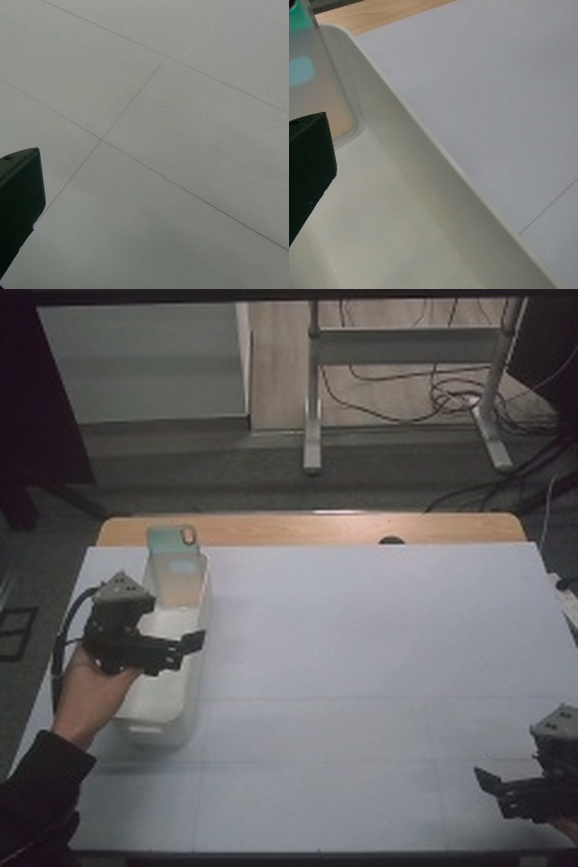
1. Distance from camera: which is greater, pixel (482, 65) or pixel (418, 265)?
Pixel (482, 65), by depth.
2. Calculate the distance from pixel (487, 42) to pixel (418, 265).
Looks like 11.3 inches.
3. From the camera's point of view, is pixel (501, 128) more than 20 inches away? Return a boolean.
false
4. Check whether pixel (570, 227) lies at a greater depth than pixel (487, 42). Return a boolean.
false
